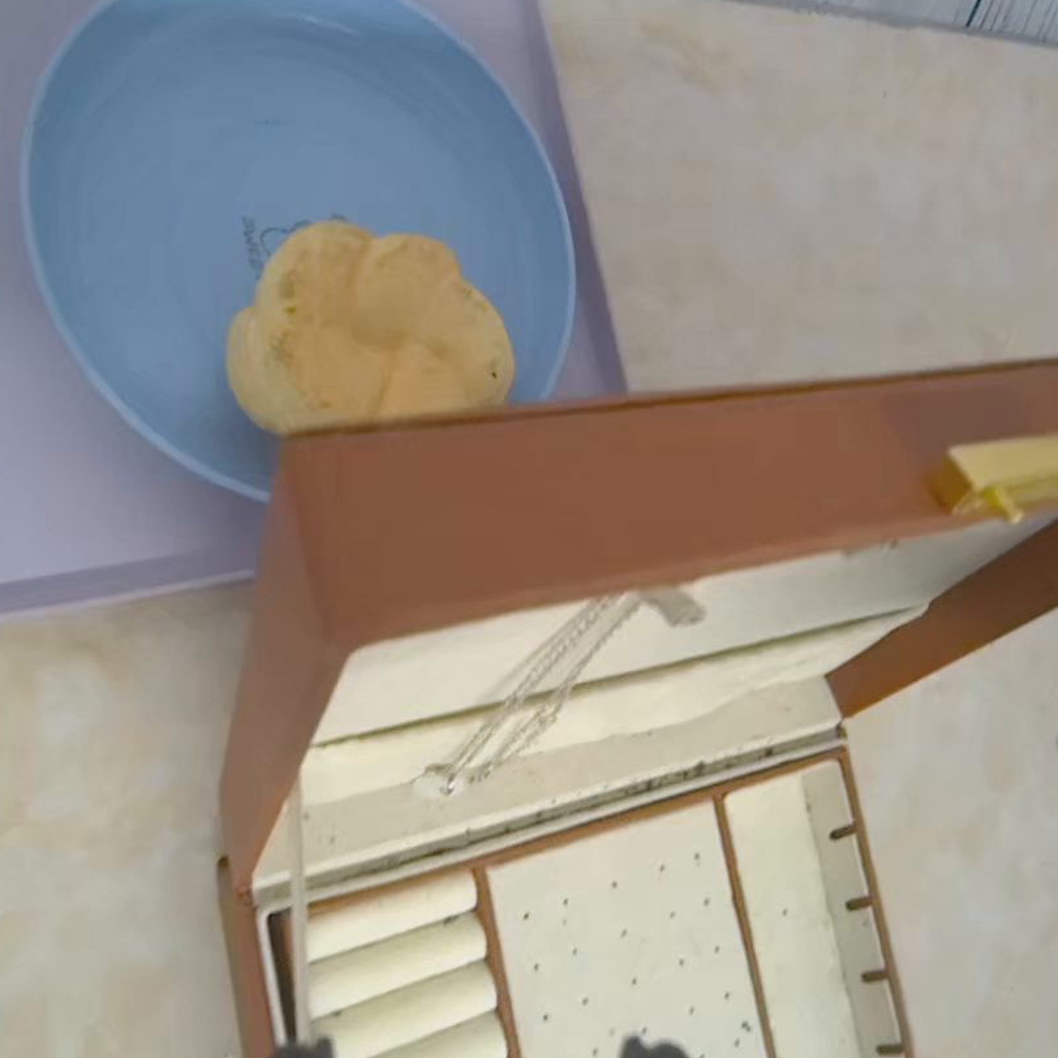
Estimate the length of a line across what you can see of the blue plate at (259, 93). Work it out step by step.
Physical span ≈ 19.3 cm
Edge pixels: (41, 293), (525, 120)
Apparent span = sqrt((525 - 41)^2 + (293 - 120)^2) = 514 px
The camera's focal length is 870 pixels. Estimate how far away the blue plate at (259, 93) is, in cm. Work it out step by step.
Depth = focal length * physical span / apparent span = 870 * 19.3 / 514 = 32.7 cm
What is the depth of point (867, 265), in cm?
45.1
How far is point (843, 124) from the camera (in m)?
0.458
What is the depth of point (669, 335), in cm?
39.5
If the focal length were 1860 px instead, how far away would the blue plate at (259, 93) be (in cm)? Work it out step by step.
Depth = focal length * physical span / apparent span = 1860 * 19.3 / 514 = 69.8 cm
